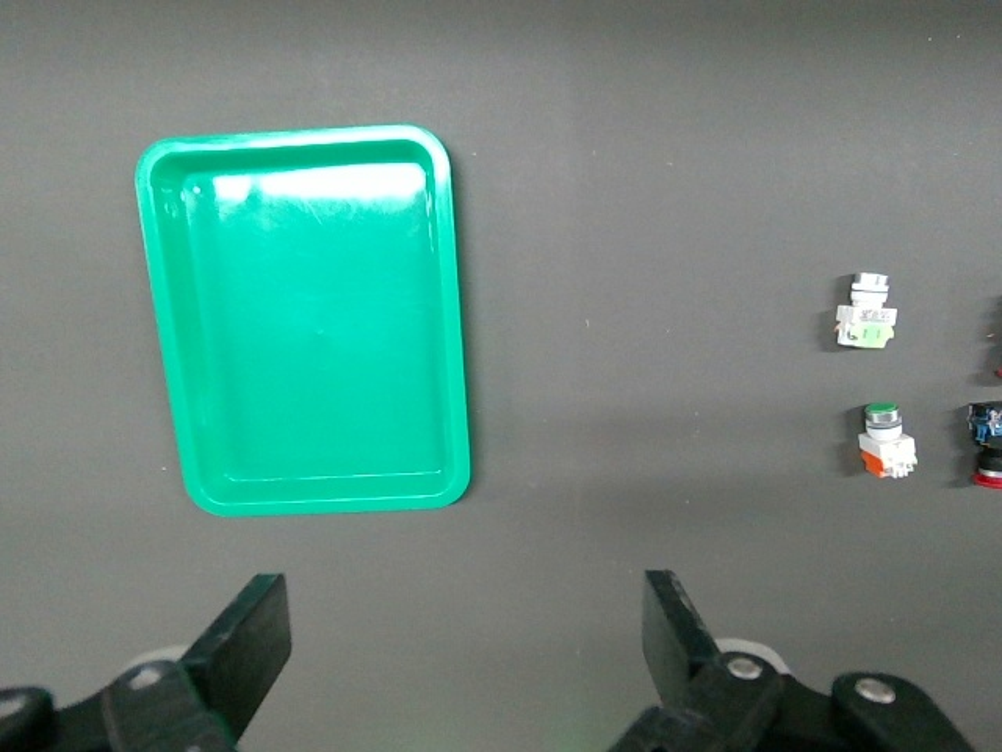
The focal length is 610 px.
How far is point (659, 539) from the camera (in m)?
0.59
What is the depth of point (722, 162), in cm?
51.8
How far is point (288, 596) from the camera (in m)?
0.61
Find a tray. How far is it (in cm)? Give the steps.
Location: (301, 249)
Edges: (290, 132), (315, 510)
Apparent size = sqrt((315 - 290)^2 + (510 - 132)^2) = 379 px
True size ≈ 33.0 cm
Depth = focal length * true size / apparent size = 610 * 33.0 / 379 = 53.1 cm
